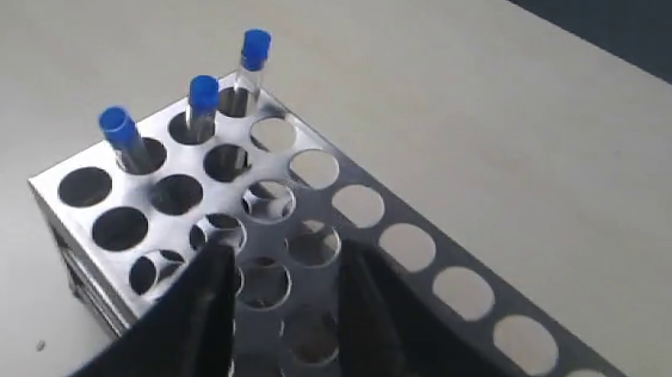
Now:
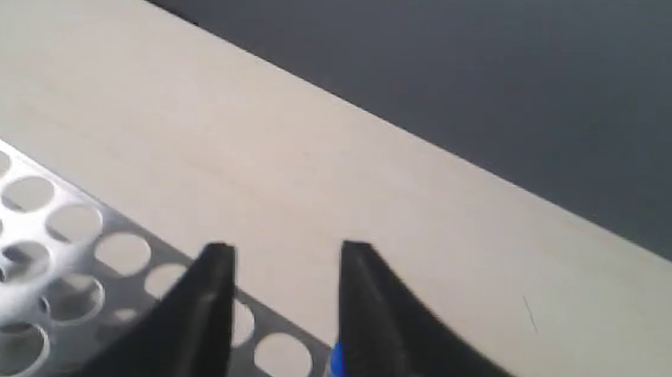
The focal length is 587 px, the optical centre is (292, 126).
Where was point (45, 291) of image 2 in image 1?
hidden
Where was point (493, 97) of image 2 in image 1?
out of view
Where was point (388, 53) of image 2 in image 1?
out of view
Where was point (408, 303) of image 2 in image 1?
on the gripper
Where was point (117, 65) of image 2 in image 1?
[393, 30]
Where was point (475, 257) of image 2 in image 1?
out of view
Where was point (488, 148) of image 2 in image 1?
out of view
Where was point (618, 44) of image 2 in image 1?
out of view
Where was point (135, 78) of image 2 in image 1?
[412, 45]
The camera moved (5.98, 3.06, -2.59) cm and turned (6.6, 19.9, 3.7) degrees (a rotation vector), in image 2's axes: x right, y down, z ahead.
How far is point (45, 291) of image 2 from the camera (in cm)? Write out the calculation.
Same point in image 1: hidden, so can't triangulate
Estimated depth ≈ 22.2 cm
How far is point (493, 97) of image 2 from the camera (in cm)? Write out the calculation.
Same point in image 1: out of view, so can't triangulate
Estimated depth ≈ 75.5 cm
